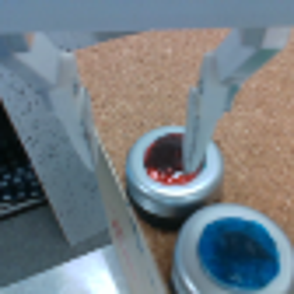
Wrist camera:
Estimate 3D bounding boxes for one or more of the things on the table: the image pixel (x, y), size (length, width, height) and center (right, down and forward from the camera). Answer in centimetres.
1. silver jar with red top: [155, 180]; [6.4, 6.0, 4.1]; [1.9, 2.3, 25.8] cm

